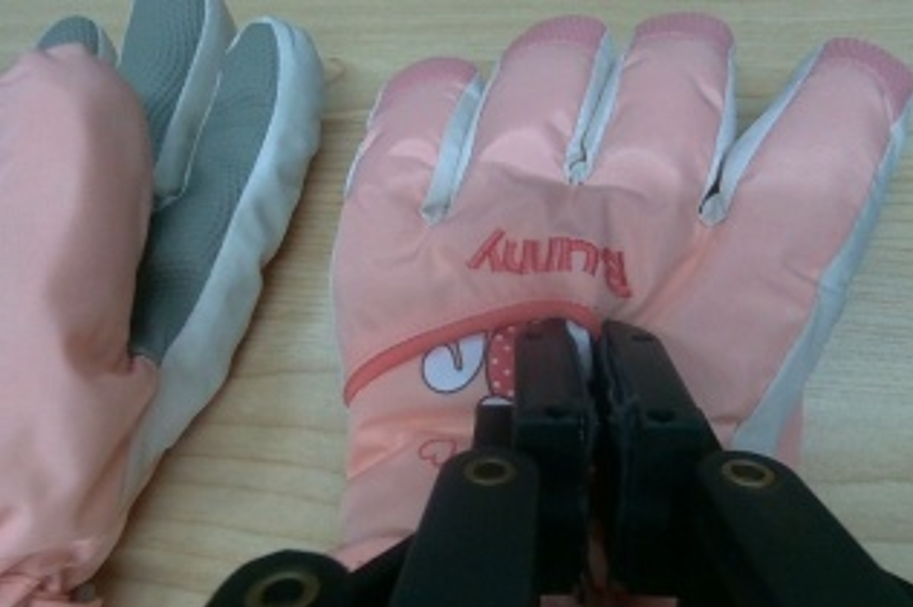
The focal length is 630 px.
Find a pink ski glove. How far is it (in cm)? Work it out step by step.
Pixel: (559, 195)
Endpoints: (336, 294), (847, 282)
Apparent size = sqrt((847 - 336)^2 + (294 - 282)^2) = 511 px
True size ≈ 9.2 cm
Distance from the camera = focal length * true size / apparent size = 630 * 9.2 / 511 = 11.3 cm
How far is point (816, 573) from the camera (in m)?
0.056
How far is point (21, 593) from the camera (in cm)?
11.1
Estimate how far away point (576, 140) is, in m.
0.123
